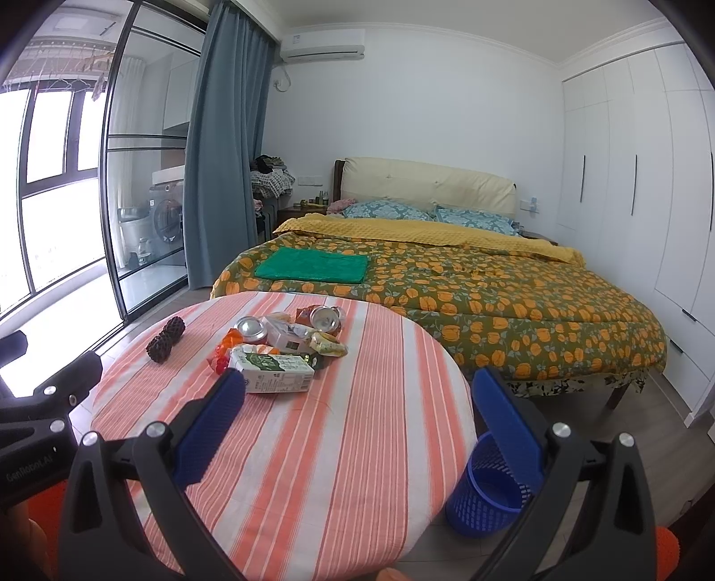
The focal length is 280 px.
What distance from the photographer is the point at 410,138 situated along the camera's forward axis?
227.3 centimetres

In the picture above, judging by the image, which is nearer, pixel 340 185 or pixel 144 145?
pixel 144 145

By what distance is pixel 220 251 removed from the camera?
1.88 meters

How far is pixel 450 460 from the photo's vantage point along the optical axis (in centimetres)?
29.1

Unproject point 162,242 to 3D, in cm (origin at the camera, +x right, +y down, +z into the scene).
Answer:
(-192.2, -52.6, 216.8)

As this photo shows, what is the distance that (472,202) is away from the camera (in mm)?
2258

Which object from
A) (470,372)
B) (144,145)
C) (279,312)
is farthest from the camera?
(144,145)

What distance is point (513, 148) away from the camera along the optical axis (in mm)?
2126

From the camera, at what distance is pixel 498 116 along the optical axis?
202.8 cm

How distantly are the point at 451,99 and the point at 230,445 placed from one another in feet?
9.64

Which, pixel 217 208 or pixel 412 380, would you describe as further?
pixel 217 208

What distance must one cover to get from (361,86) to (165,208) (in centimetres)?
226.9

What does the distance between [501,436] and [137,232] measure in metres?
3.27

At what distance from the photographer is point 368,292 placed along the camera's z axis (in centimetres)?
75.5

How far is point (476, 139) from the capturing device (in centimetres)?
216.9

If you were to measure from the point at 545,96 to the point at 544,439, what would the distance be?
338.7 cm

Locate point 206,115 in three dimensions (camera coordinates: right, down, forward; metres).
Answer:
(-1.065, -1.269, 1.398)

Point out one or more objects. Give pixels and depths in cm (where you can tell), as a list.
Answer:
- blue mesh bin (489, 483)
- dark ridged roller (165, 338): 42.4 cm
- bed (469, 286): 83.3 cm
- round striped table (321, 447): 30.9 cm
- white-and-green carton (272, 373): 34.7 cm
